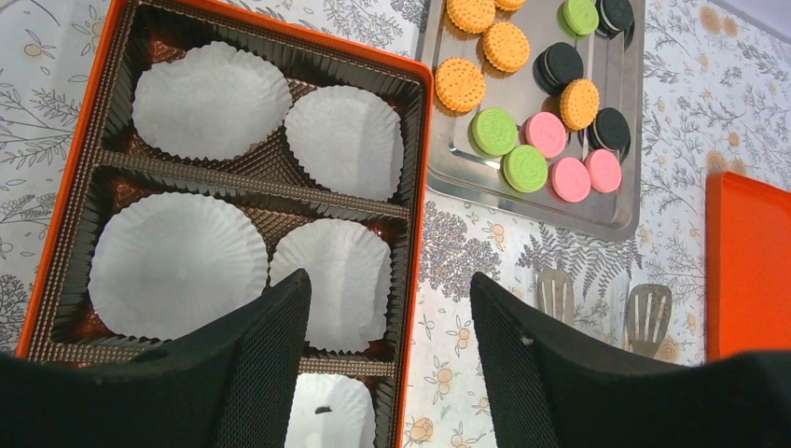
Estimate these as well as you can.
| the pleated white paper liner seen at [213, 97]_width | 7.2 centimeters |
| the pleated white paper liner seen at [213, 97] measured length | 10.3 centimeters |
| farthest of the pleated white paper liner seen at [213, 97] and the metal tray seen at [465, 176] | The metal tray |
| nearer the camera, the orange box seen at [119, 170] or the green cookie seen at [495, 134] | The orange box |
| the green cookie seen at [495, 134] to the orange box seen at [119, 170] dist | 28.5 centimeters |
